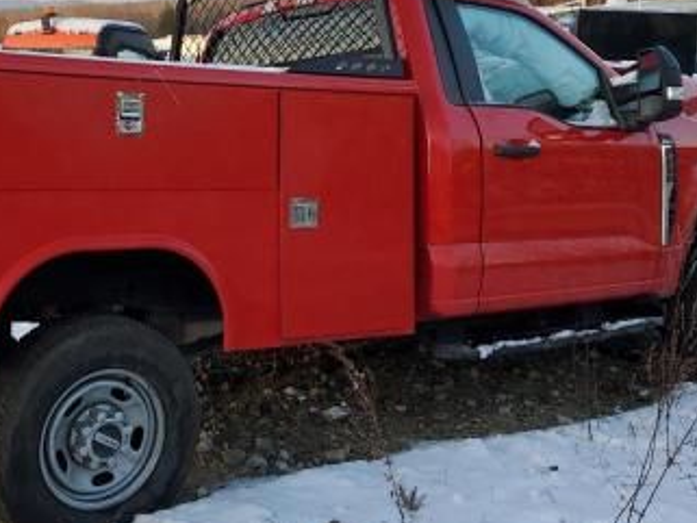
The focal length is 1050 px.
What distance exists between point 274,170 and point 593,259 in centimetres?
199

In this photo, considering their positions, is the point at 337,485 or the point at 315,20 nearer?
the point at 337,485

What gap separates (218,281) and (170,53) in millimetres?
2919

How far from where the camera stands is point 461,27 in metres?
4.73

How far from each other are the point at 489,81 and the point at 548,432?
1603mm

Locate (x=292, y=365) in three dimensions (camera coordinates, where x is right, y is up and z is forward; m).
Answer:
(-0.30, -0.56, 5.64)

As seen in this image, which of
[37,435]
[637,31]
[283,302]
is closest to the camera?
[37,435]

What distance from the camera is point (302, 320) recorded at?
4.04m

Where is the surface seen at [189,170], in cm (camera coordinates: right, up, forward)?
(-55, 32, 361)

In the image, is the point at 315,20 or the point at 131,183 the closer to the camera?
the point at 131,183

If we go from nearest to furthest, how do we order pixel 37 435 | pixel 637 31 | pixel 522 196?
pixel 37 435 → pixel 522 196 → pixel 637 31

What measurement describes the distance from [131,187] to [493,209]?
1786mm

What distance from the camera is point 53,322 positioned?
3503 mm

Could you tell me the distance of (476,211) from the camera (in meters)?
4.54

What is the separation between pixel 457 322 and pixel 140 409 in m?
1.73

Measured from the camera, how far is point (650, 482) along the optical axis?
4.30m

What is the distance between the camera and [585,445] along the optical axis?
4.72 metres

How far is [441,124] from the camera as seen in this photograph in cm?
443

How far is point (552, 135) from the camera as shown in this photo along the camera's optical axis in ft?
16.2

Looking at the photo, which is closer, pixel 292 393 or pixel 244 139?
pixel 244 139

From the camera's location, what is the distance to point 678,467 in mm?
4459

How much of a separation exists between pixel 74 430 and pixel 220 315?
2.34 feet

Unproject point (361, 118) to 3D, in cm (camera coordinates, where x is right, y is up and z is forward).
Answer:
(5, 57, 415)
